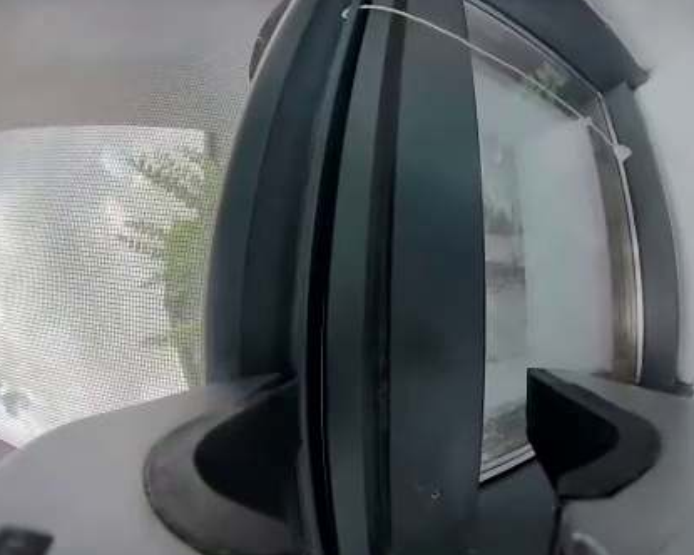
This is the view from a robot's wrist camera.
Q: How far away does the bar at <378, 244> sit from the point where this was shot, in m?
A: 0.120 meters.
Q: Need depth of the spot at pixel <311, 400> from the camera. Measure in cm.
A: 10.0 centimeters.
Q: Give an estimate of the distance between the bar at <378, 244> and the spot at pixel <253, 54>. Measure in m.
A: 0.193 meters.
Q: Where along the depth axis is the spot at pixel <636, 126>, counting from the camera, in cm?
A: 26.7 centimeters.
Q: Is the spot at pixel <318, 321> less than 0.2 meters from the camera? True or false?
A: True.
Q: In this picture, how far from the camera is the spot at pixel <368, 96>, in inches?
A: 4.2 inches.
